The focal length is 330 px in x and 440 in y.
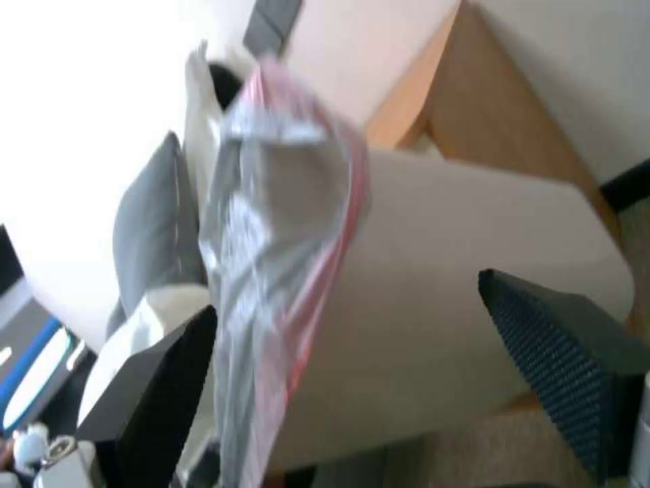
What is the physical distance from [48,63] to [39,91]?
198 mm

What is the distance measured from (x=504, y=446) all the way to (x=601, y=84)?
49.7cm

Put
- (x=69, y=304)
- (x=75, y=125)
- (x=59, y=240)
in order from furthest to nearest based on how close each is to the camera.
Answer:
(x=69, y=304), (x=59, y=240), (x=75, y=125)

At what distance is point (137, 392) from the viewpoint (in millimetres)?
85

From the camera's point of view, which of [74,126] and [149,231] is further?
[74,126]

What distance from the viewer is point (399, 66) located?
684mm

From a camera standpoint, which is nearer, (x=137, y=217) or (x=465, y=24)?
(x=465, y=24)

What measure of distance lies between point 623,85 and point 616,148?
91 millimetres

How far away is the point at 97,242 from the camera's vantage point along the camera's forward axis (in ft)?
6.54

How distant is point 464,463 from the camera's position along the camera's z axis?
24.68 inches

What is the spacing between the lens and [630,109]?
56.1 centimetres

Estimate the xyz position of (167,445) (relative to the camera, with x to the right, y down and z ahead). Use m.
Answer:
(-0.045, 0.041, 0.093)

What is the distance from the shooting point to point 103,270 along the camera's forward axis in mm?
2203

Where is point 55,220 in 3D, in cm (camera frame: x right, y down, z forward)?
(-173.9, -14.2, 209.8)

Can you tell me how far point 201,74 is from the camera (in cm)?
82.3

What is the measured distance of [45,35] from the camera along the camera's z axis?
44.28 inches

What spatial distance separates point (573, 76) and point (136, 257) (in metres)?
0.90
